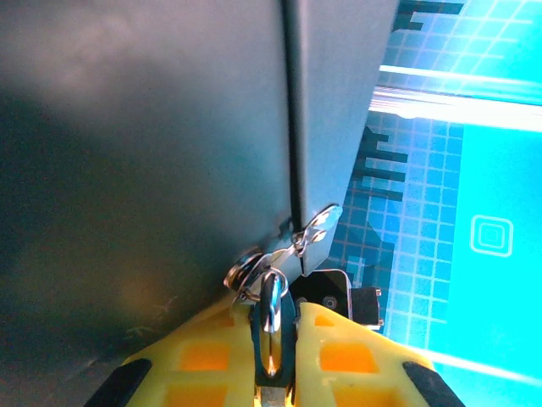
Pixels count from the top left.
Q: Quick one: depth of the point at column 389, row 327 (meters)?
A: It's 0.625 m away.
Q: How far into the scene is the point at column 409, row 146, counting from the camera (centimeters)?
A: Maybe 71.0 cm.
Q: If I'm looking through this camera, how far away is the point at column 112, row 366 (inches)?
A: Somewhere near 2.6 in.
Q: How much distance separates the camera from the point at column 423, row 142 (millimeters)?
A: It's 708 mm away.
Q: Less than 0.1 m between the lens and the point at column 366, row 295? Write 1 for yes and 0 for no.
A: 0
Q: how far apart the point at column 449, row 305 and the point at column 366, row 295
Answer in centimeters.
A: Close to 51.5 cm.
